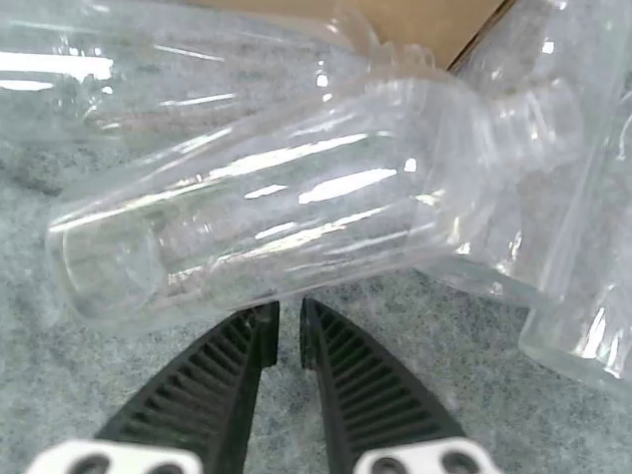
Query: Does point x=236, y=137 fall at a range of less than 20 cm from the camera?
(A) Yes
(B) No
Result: A
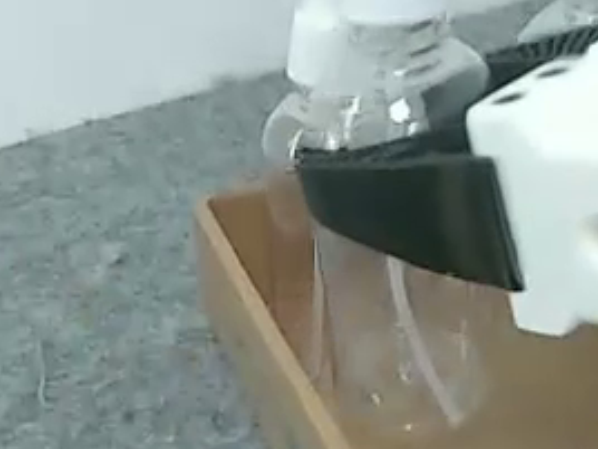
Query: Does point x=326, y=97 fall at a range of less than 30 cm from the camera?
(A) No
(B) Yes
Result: B
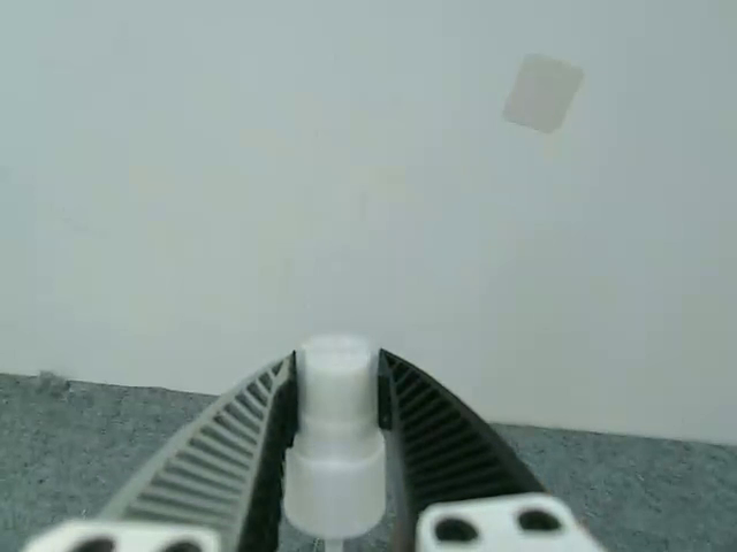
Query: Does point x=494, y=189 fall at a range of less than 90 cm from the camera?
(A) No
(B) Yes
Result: B
